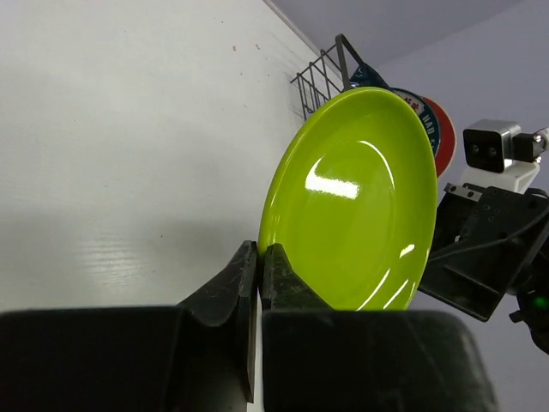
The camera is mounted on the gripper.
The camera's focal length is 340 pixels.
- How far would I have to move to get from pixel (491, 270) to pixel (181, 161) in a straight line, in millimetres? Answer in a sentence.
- The real-world distance between pixel (491, 270) and pixel (181, 161) is approximately 284 millimetres.
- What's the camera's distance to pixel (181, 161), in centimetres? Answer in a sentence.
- Pixel (181, 161) sits 33.2 centimetres from the camera.
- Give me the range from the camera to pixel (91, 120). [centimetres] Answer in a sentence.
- From the viewpoint of this photo, pixel (91, 120) is 26.2 centimetres away.
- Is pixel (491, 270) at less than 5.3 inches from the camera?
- no
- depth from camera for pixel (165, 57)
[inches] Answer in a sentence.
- Relative to the camera, pixel (165, 57) sits at a depth of 13.7 inches.
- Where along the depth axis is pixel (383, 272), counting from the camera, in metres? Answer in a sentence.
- Pixel (383, 272) has a depth from the camera of 0.227 metres.
